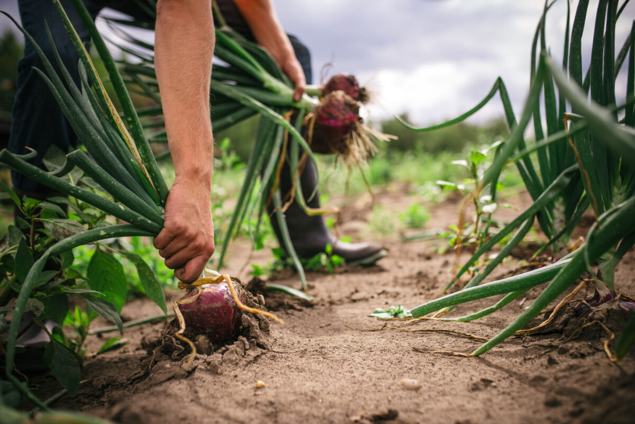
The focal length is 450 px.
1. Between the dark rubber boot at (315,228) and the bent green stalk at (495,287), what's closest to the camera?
the bent green stalk
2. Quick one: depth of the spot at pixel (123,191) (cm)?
approx. 54.7 centimetres
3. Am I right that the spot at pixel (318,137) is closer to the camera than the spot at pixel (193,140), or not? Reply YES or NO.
NO
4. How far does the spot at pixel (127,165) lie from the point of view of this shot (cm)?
approx. 57.6 centimetres
